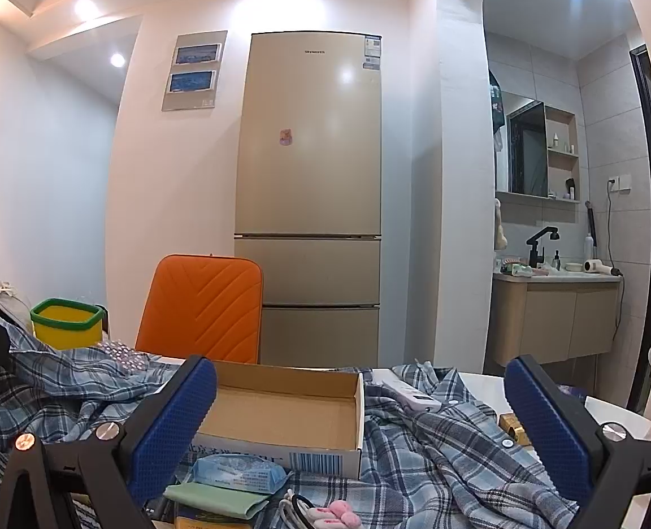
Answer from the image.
Operator: quick q: the blue plaid shirt located at 446,456 under 400 mm from the cam?
Robot: Yes.
Operator: Guess how far the empty cardboard box located at 283,412 is from the lens. In mm, please. Just the number.
Robot: 422
Operator: camera to the blue tissue pack located at 236,475 distance pls
In mm, please. Just the number.
Robot: 250
Operator: The green pouch located at 218,497 — depth in mm? Just the number.
Robot: 208
Operator: What distance separates the surface at 447,245 from the camera in mm? Just the number.
Robot: 1303
